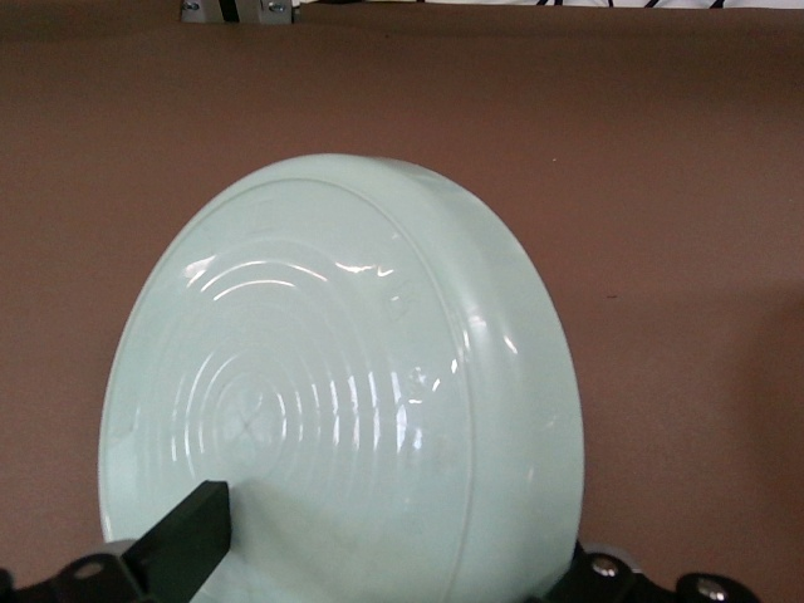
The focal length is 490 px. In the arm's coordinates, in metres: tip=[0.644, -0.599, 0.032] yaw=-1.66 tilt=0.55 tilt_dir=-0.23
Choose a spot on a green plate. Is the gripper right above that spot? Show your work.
Green plate: pixel (352, 376)
Going straight down, the gripper lands at: (375, 491)
Offset right in the image ≈ -0.007 m
Offset up in the image ≈ 0.022 m
Image right, in the arm's axes = (cos(yaw), sin(yaw)) = (cos(-1.66), sin(-1.66)) = (-0.089, -0.996)
Image up, in the arm's axes = (-sin(yaw), cos(yaw)) = (0.996, -0.089)
Move = offset right × image right + offset up × image up = -0.007 × (-0.089, -0.996) + 0.022 × (0.996, -0.089) = (0.023, 0.005) m
New position = tip + move = (0.644, -0.599) + (0.023, 0.005) = (0.667, -0.594) m
Length of the move = √(0.023² + 0.005²) = 0.024 m
Lined up (within 0.02 m)? 0.024 ≥ 0.02, so no
